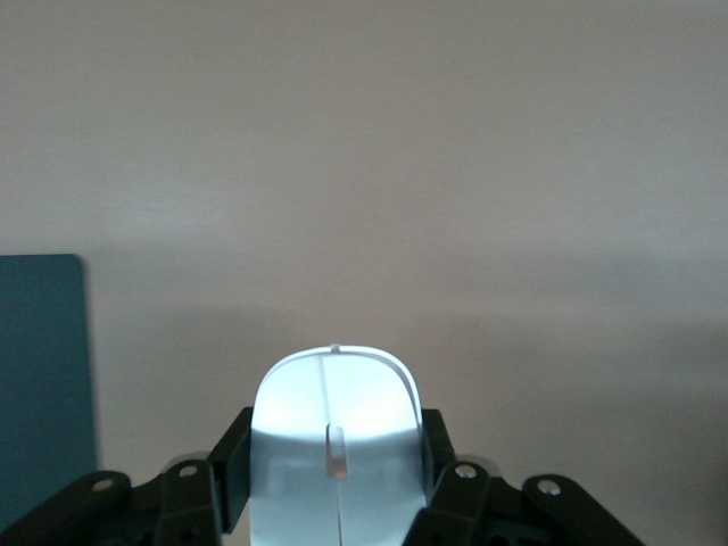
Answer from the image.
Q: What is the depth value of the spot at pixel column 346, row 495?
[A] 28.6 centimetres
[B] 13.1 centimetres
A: B
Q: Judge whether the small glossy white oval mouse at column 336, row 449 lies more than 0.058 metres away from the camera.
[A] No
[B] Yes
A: B
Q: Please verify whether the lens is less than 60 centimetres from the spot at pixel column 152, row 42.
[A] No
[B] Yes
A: B
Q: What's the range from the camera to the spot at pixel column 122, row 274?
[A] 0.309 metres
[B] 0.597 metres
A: A
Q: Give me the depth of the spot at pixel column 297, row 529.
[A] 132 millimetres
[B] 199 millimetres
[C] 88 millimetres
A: A
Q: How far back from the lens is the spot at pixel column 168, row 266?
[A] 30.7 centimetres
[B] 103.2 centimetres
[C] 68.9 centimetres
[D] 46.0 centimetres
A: A
